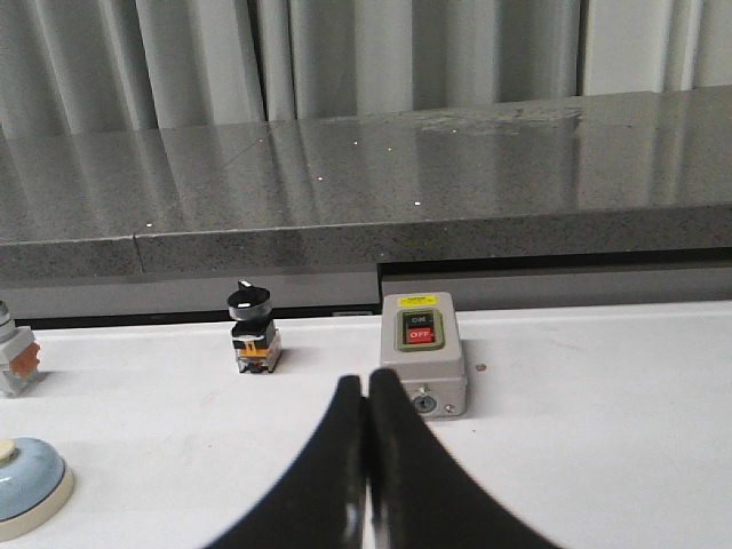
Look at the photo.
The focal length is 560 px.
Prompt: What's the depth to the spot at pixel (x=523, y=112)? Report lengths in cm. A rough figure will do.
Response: 95 centimeters

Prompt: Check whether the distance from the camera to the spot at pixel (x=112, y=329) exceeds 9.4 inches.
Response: yes

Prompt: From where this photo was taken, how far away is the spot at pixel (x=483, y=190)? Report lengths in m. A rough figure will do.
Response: 0.57 meters

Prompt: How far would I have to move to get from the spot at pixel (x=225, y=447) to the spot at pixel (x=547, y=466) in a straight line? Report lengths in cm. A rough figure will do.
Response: 21 centimeters

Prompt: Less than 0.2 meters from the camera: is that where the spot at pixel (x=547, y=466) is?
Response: no

